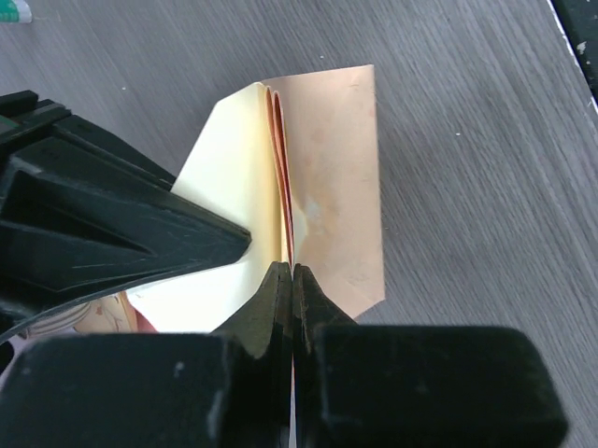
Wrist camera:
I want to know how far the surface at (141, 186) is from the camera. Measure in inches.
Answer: around 5.0 inches
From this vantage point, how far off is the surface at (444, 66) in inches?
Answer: around 7.5 inches
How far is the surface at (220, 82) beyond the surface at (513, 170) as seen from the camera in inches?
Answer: around 3.0 inches
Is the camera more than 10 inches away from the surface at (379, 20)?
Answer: no
